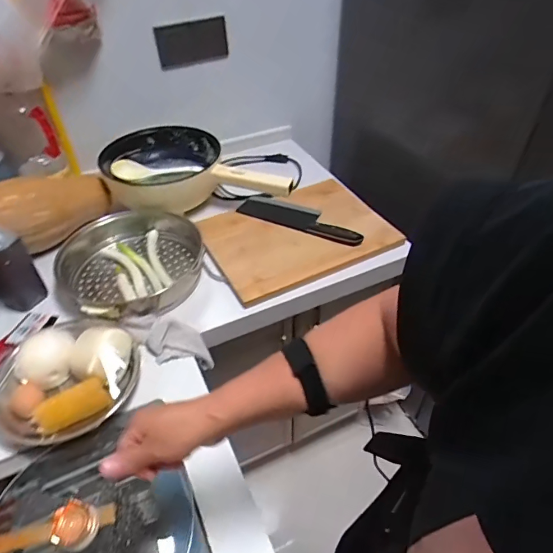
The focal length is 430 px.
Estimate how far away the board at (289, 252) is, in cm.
91.6
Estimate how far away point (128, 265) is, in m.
0.79
